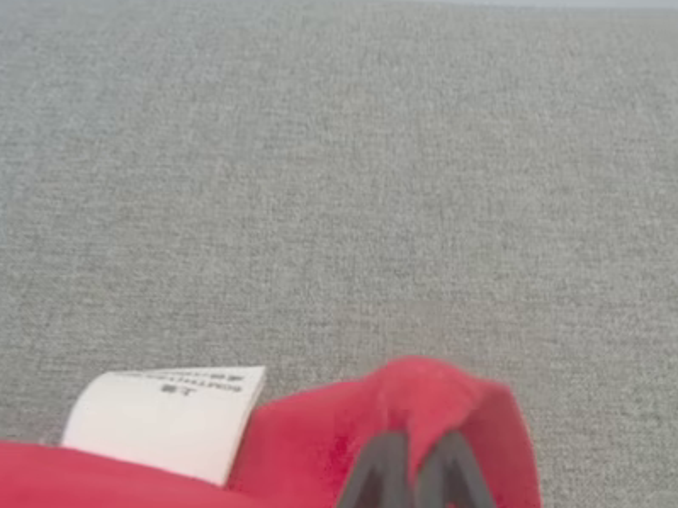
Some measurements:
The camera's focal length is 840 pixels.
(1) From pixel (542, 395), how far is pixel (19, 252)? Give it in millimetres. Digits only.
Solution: 144
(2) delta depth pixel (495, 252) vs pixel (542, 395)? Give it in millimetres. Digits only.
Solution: 36
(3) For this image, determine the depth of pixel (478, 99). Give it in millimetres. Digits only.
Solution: 293
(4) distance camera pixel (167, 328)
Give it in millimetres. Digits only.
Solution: 218
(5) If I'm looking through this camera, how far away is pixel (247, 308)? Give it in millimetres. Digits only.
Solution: 223
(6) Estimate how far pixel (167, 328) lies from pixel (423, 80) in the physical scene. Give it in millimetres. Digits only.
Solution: 134
